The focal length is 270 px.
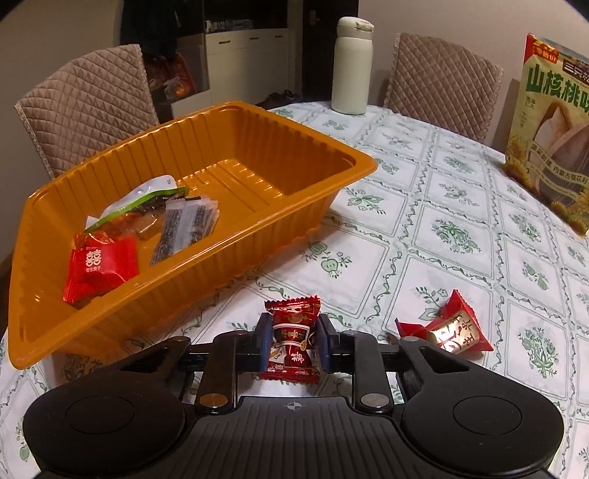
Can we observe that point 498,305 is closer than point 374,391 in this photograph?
No

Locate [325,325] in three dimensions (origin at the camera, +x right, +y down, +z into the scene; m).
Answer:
(0.014, 0.030, 0.117)

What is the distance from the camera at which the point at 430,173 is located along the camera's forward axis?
30.8 cm

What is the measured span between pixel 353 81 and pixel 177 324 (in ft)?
1.496

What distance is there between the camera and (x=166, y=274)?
11.8 centimetres

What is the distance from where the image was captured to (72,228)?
0.222 m

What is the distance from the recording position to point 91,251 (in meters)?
0.173

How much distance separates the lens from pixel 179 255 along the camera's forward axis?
126mm

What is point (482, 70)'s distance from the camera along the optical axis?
2.119 feet

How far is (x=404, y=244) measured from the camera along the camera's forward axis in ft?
0.727

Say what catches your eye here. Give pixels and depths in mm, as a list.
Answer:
- dark red candy [295, 332]: 133 mm
- red square packet [101, 265]: 169 mm
- orange tray [228, 236]: 134 mm

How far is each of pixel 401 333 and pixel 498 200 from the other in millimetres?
262

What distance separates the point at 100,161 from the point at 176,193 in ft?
0.319

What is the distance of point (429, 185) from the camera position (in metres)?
0.289

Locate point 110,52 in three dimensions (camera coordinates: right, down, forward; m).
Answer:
(-0.539, -0.597, 0.503)

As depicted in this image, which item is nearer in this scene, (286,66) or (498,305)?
(498,305)

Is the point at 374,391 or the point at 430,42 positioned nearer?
the point at 374,391
